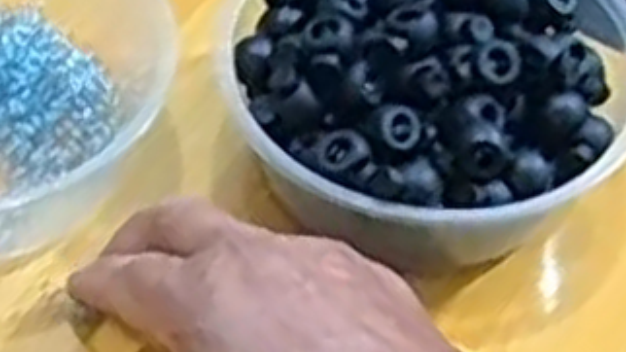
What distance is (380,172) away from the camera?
0.41 meters

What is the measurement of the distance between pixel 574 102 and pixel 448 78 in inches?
1.72

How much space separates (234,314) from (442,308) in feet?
0.40

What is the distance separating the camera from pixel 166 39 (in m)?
0.45

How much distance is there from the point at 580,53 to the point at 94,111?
173 mm

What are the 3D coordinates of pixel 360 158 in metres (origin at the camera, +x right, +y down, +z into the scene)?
(0.015, -0.005, 0.412)

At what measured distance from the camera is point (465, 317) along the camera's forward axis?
1.478 feet

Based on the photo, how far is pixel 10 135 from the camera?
47.5 centimetres

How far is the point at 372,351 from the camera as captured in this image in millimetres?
347

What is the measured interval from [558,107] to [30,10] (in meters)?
0.20

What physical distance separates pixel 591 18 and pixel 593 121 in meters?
0.05

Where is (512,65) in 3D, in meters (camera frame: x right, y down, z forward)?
(0.064, -0.036, 0.434)

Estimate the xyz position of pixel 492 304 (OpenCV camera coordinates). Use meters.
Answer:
(0.061, 0.044, 0.455)

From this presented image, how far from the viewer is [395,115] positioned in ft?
1.39

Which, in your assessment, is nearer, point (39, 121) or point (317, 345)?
point (317, 345)

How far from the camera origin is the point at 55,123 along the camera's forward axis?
0.48 m

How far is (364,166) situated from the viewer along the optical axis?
1.345 feet

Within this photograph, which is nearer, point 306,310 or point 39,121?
point 306,310

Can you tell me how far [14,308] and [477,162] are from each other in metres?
0.16

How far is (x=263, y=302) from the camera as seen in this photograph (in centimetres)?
34.9
